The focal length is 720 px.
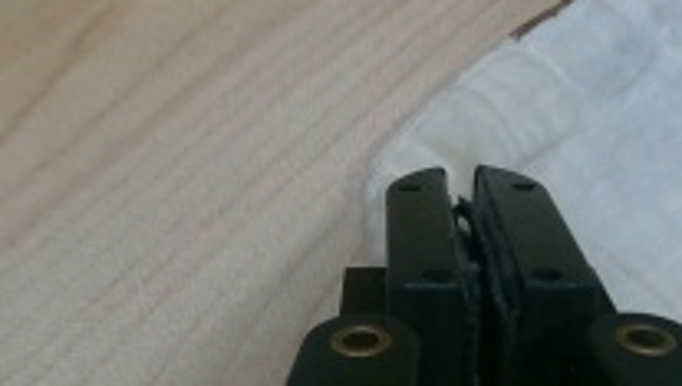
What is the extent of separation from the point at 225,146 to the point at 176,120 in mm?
10

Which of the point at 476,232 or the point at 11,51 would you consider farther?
the point at 11,51

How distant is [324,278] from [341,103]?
0.106ft

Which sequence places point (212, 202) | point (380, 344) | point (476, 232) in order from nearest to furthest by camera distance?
point (380, 344) < point (476, 232) < point (212, 202)

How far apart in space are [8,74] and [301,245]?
0.205 feet

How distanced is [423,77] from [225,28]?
0.038m

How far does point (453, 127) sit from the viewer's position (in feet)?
0.380

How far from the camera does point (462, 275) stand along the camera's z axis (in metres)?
0.083

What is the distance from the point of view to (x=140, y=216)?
4.84 inches

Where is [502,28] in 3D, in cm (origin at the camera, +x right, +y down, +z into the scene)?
(3.0, -3.1, 13.3)

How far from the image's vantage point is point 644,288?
11.1cm

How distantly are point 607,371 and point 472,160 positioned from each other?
50 millimetres

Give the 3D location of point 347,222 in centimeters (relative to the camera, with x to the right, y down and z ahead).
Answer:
(0.1, 0.5, 12.1)

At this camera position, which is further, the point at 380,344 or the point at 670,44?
the point at 670,44

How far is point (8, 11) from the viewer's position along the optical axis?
13.9 centimetres

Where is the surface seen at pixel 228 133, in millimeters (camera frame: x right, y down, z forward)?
(-19, -10, 128)

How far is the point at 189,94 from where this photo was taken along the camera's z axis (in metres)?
0.131

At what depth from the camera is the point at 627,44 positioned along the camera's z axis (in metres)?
0.131

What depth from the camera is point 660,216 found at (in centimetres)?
11.8

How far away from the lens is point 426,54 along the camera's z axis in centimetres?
13.2

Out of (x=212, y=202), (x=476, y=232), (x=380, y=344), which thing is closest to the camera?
(x=380, y=344)

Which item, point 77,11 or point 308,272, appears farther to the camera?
point 77,11

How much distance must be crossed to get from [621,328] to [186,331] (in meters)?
0.069
